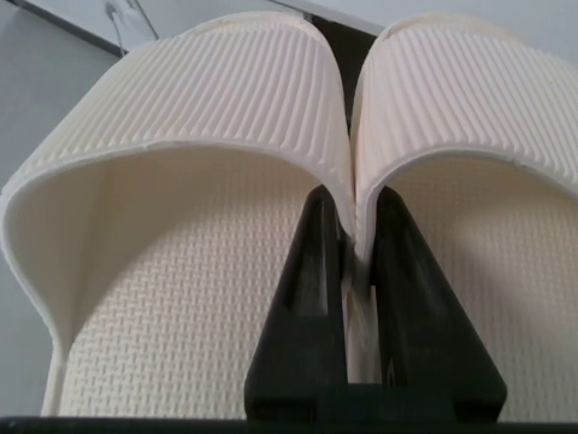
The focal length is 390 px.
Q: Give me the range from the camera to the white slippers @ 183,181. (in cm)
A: 20.6 cm
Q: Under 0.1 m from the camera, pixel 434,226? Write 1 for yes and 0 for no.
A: 0
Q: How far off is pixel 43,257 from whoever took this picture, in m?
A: 0.177 m
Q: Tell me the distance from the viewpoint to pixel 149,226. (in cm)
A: 20.3 cm
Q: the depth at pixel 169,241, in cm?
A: 20.3 cm
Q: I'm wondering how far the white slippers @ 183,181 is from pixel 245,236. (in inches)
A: 1.7 in
